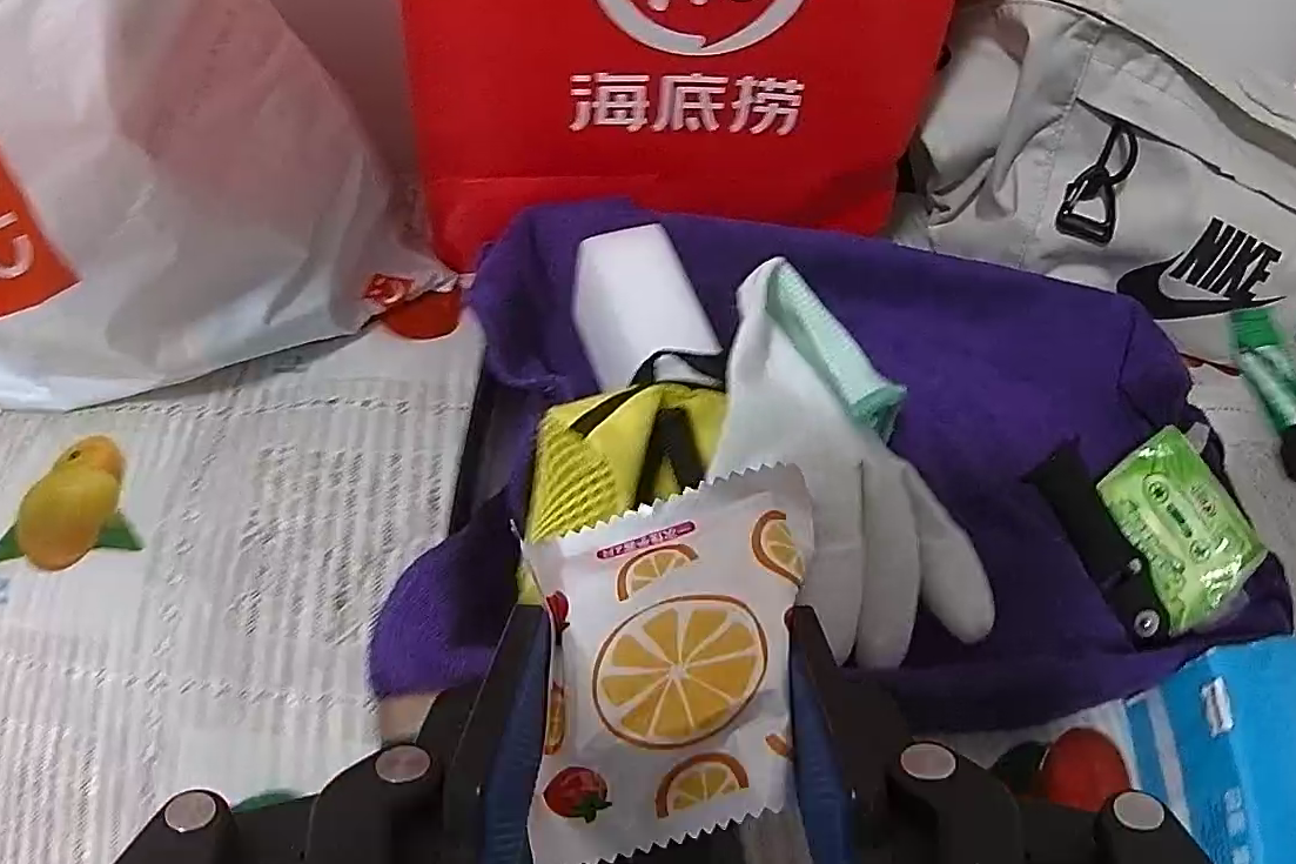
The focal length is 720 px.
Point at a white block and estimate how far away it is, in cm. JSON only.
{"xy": [638, 297], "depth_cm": 23.4}
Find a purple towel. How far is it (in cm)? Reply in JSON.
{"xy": [1002, 380], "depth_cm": 32.3}
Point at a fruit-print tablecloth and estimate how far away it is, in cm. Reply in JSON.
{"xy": [203, 568], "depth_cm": 22.3}
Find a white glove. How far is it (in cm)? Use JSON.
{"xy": [850, 474], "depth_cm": 21.2}
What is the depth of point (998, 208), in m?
0.33
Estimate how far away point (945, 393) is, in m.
0.31
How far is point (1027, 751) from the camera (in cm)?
21.6
